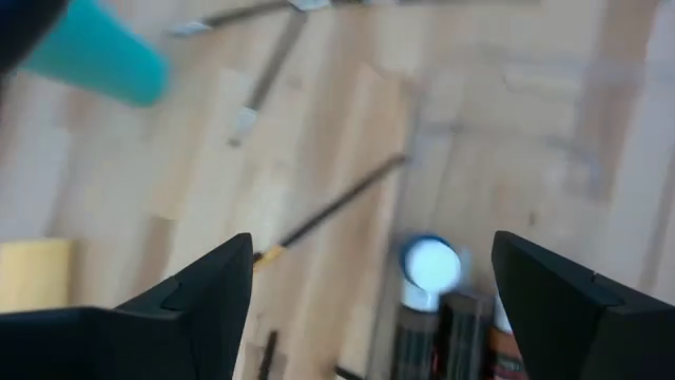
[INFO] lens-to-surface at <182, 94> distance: 322 millimeters.
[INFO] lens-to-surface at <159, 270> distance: 312 millimeters.
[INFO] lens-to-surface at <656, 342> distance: 53 millimeters.
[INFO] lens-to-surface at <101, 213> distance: 324 millimeters.
